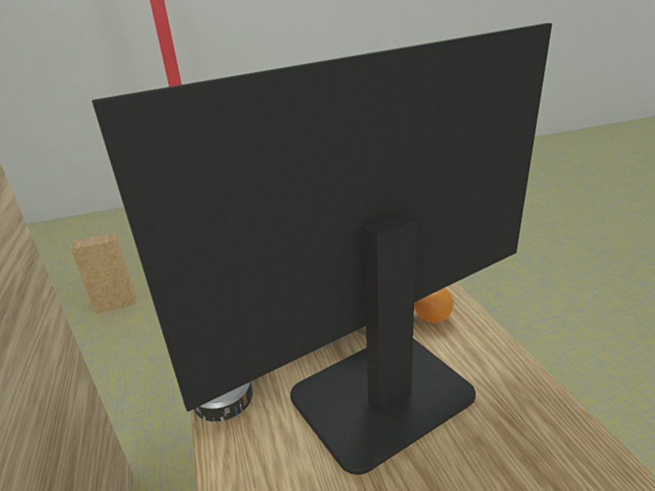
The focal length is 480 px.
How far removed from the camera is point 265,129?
40.8cm

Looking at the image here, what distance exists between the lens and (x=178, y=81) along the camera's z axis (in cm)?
216.9

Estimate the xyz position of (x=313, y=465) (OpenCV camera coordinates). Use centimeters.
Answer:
(-1.7, 26.8, 58.0)

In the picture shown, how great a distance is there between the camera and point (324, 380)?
0.686 meters

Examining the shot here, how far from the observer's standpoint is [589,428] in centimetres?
60.1

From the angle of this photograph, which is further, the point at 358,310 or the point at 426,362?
the point at 426,362

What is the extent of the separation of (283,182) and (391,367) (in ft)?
0.964

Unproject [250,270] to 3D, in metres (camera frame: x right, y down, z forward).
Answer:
(-0.074, 0.024, 0.457)

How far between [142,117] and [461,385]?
534mm

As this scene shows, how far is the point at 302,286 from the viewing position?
1.646 feet

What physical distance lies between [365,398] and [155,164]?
17.13 inches

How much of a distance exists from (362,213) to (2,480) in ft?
2.135

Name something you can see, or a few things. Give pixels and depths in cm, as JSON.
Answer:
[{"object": "monitor", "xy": [326, 222], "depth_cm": 48.5}]

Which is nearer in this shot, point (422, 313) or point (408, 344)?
point (408, 344)

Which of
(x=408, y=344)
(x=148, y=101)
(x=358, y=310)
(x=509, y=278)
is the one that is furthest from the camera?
(x=509, y=278)

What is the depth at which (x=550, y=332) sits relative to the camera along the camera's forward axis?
1821mm

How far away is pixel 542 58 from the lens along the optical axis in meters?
0.566

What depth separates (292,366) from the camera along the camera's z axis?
28.73 inches
